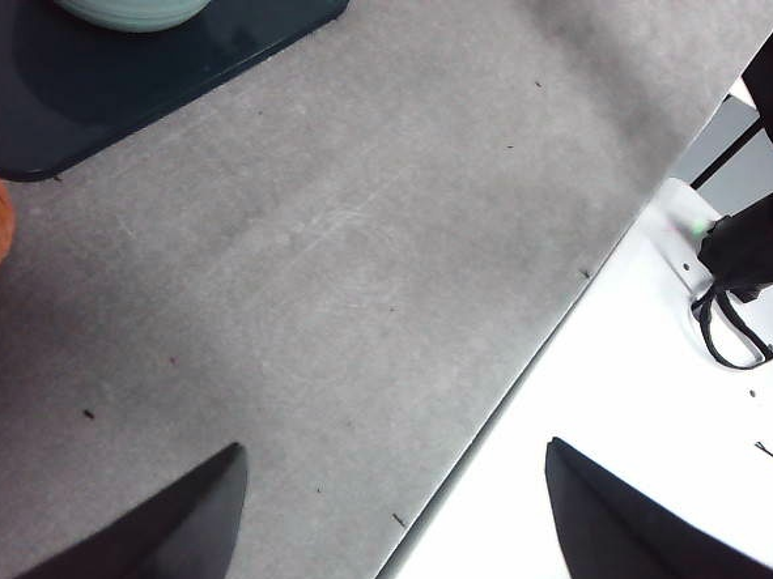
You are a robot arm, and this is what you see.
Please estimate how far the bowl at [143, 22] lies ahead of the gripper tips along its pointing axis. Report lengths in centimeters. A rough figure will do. 26
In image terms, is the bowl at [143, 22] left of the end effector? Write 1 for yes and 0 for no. 1
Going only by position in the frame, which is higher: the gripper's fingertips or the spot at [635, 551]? the gripper's fingertips
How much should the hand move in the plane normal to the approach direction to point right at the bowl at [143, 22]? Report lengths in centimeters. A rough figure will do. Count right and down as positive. -14, -11
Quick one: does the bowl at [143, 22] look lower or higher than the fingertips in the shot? higher
